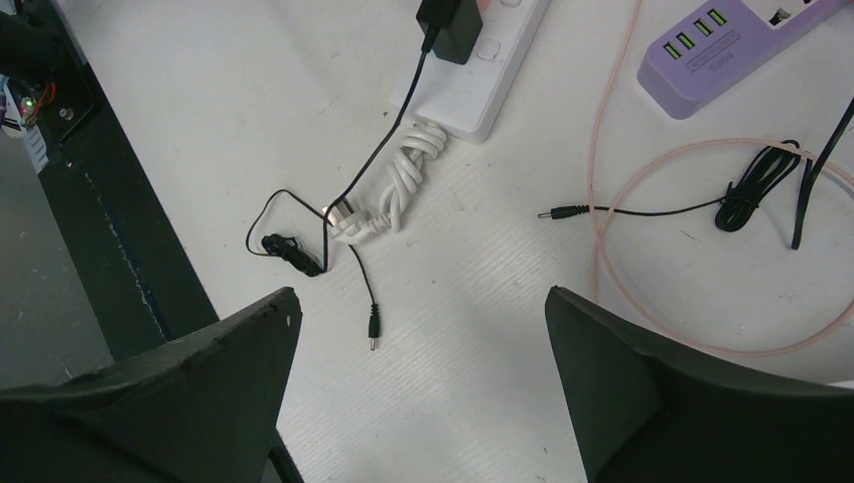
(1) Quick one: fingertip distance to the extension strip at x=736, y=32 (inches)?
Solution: 10.4
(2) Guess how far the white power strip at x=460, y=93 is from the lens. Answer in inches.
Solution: 12.5
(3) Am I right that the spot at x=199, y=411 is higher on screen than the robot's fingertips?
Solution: no
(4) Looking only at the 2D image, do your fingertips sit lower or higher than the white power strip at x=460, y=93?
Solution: lower
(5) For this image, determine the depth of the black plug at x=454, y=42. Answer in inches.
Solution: 11.3
